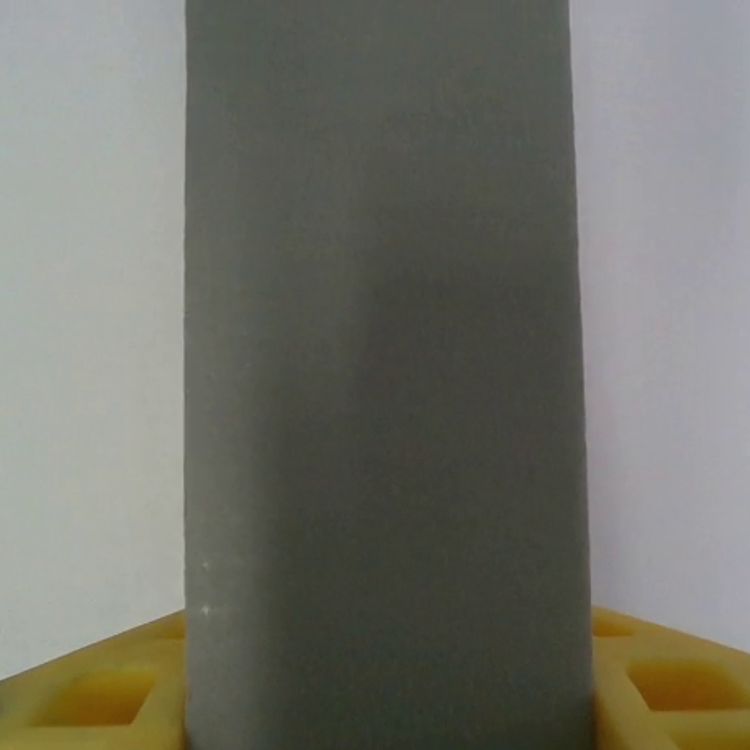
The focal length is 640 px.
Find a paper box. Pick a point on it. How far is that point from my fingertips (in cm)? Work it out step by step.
Where the fingertips would meet: at (393, 629), depth ≈ 9.4 cm
Paper box: at (383, 357), depth ≈ 6.2 cm
Forward = object depth - fingertip depth = 6.2 - 9.4 = -3.2 cm
Right of the fingertips ≈ -0.1 cm
Down from the fingertips ≈ -3.9 cm
Total distance = √(forward² + right² + down²) = √((-3.2)² + (-0.1)² + (-3.9)²) = 5.0 cm
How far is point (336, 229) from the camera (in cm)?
6.2
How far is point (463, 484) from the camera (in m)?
0.061
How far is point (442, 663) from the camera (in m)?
0.059
